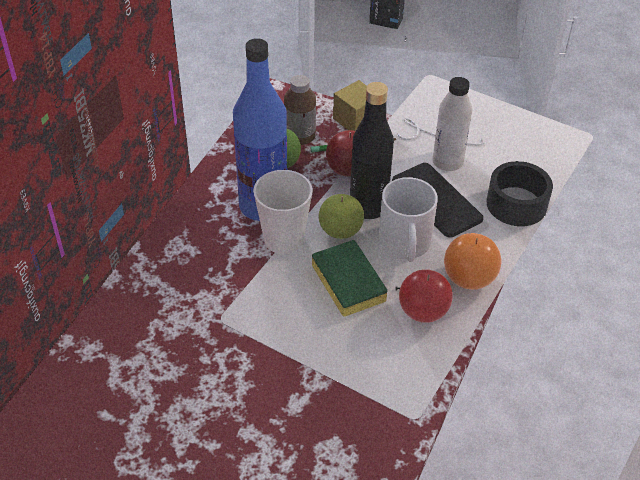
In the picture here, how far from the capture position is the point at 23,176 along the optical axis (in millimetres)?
1481

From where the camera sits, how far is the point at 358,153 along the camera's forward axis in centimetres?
141.2

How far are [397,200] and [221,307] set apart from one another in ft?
1.01

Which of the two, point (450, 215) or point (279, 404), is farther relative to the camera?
point (450, 215)

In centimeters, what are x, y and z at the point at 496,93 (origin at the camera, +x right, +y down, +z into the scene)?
(55.1, -45.7, 304.4)

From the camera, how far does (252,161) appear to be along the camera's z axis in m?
1.41

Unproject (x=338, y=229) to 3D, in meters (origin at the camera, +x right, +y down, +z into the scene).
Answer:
(0.027, -0.015, 1.433)

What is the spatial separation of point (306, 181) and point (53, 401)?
0.46 meters

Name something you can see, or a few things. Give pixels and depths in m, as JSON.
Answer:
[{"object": "bottle", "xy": [301, 109], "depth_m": 1.557}, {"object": "sponge", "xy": [349, 278], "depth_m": 1.385}]

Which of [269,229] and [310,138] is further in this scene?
[310,138]

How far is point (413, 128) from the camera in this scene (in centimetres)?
164.3

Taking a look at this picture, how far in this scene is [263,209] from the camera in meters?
1.38

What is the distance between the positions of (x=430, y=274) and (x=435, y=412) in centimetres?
19.0

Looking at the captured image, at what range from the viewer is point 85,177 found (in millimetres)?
1650

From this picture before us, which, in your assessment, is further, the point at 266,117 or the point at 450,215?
the point at 450,215

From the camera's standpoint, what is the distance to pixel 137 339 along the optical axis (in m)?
1.34

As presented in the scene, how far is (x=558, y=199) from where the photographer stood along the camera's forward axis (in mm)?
2733

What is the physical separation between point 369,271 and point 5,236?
0.56 meters
